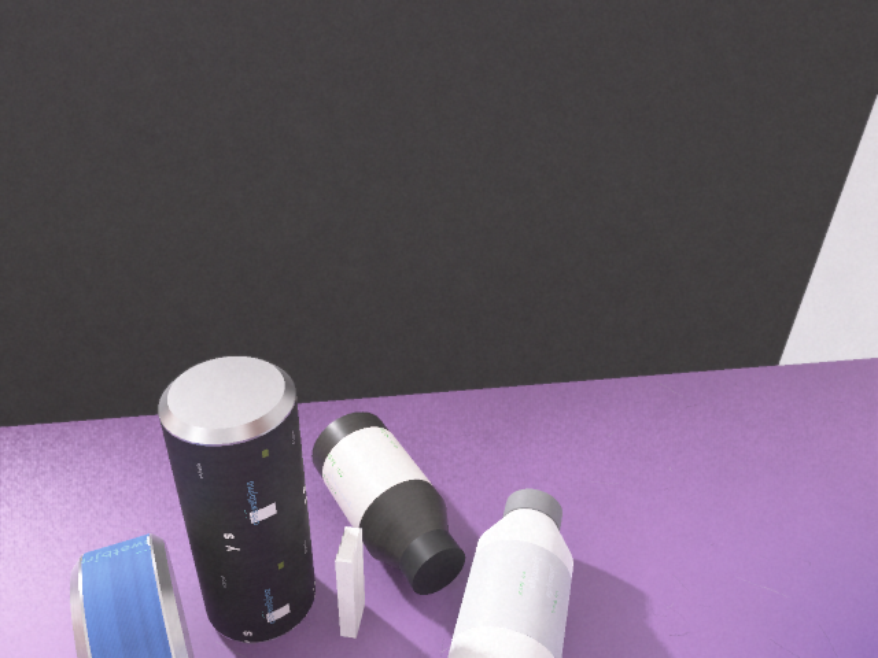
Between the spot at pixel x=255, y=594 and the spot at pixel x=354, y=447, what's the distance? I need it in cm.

9.5

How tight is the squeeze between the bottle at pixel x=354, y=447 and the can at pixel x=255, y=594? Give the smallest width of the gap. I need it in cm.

2.6

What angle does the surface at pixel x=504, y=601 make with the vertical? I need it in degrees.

80

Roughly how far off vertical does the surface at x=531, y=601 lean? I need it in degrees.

72

